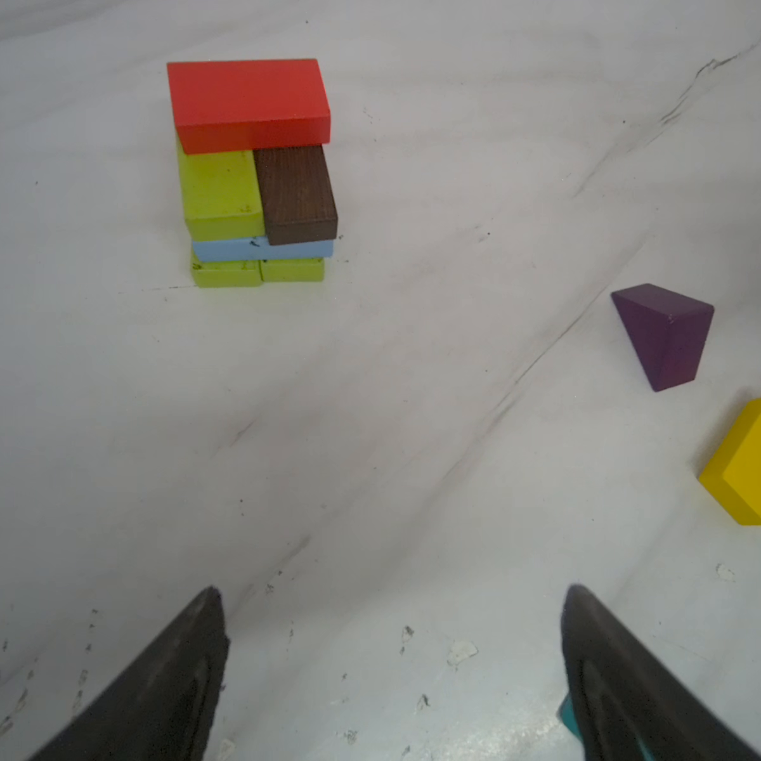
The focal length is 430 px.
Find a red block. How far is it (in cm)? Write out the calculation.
Location: (247, 103)
Opposite edges: (172, 109), (326, 97)
Apparent size = √((326 − 172)² + (109 − 97)²) = 154 px
Physical size ≈ 6.0 cm
Distance from the camera = focal length × physical size / apparent size = 430 × 6.0 / 154 = 16.8 cm
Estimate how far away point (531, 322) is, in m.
0.233
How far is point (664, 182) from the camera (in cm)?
28.3
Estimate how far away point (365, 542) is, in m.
0.186
